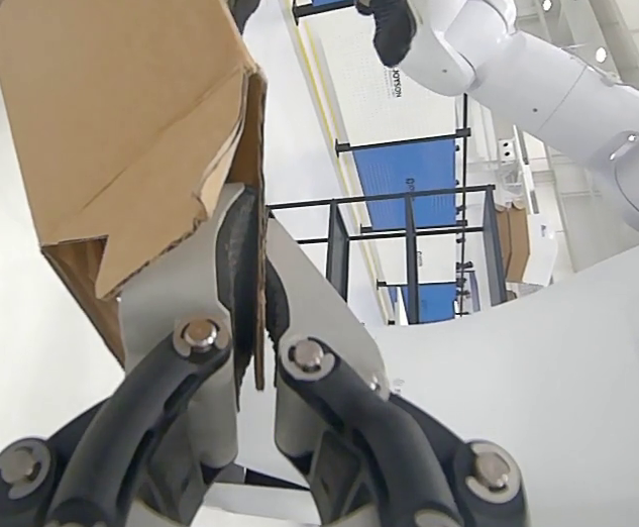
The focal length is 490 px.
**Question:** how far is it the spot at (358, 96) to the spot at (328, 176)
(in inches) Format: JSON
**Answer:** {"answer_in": 26.1}

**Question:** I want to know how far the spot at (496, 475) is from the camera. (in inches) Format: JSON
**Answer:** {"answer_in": 3.0}

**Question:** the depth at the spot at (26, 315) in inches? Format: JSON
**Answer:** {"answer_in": 10.9}

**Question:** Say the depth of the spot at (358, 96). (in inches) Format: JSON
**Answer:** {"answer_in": 147.4}

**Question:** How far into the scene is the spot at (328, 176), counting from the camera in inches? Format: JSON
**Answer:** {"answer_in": 153.8}

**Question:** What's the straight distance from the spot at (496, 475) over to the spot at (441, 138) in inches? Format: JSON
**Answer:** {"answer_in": 153.3}

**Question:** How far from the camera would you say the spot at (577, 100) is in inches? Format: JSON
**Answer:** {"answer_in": 19.2}

